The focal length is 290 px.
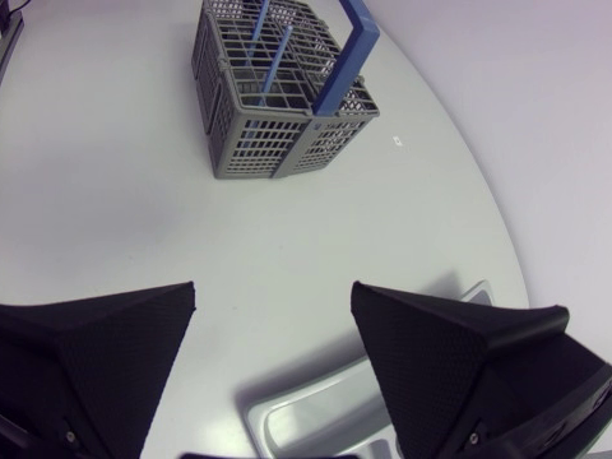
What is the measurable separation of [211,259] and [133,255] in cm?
7.6

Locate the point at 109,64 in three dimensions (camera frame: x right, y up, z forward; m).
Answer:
(-0.267, 0.228, 0.283)

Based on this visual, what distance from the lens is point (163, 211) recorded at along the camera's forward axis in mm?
263

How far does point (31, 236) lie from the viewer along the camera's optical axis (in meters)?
0.189

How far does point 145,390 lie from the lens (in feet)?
0.207

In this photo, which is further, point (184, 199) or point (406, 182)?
point (406, 182)

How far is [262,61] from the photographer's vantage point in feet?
0.752

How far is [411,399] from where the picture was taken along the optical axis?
66 mm

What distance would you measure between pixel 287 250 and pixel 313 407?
0.559 feet

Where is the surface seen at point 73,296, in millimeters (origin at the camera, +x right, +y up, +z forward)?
(-209, -65, 197)

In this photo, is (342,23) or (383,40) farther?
(383,40)

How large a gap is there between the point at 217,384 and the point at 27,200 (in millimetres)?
270

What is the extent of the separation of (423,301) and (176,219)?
0.826 ft

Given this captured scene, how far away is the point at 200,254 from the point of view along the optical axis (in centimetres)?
26.6

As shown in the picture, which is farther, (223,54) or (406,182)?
(406,182)

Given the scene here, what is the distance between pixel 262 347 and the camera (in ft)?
0.856

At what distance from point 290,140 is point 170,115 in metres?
0.162

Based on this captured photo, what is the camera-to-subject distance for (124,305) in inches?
2.30

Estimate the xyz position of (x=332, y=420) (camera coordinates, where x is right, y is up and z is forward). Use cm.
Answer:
(3.3, -20.3, 26.1)

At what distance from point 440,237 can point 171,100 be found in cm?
43.3

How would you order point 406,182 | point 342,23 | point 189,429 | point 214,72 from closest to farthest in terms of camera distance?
point 189,429, point 214,72, point 406,182, point 342,23

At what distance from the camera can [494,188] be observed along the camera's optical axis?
22.61 inches

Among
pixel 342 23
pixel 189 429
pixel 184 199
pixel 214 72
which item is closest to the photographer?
pixel 189 429
